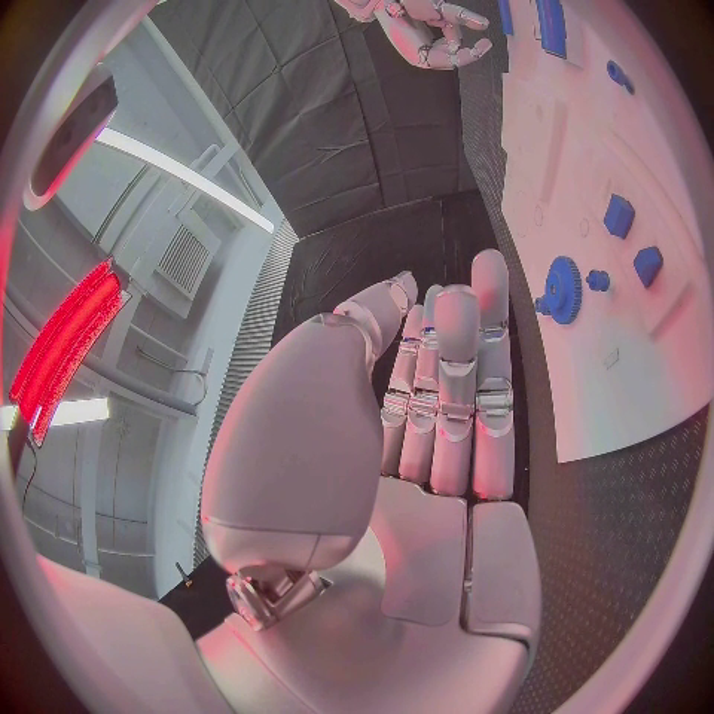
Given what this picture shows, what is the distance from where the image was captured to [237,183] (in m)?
2.169

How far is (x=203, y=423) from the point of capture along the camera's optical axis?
50.09 inches

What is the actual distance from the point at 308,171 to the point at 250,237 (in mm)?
1197

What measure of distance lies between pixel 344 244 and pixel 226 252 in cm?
164.5

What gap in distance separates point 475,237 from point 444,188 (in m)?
0.415

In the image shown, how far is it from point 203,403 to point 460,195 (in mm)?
2179

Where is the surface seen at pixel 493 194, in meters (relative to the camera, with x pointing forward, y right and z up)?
(0.341, 0.304, 0.300)

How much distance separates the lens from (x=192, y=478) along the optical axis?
1144mm

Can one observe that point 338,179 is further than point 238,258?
No

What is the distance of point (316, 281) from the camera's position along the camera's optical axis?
1.102m

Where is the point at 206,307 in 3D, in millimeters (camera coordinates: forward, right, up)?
(1619, -1506, 408)

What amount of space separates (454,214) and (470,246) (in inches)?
8.83

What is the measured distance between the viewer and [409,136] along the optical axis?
883 millimetres

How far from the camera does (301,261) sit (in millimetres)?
1230

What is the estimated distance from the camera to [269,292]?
124.0cm

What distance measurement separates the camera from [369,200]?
1.152 m

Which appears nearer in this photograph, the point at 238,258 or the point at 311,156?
the point at 311,156

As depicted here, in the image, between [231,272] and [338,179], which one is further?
[231,272]

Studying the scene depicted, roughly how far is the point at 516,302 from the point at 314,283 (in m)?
1.004

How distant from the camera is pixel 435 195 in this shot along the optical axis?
3.461 feet

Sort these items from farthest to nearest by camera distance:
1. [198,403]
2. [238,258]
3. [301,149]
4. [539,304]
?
[238,258] > [198,403] > [301,149] > [539,304]

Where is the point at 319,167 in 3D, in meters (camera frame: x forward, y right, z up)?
(1.043, -0.255, 0.970)

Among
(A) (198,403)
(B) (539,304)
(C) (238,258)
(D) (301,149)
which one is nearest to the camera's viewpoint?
(B) (539,304)
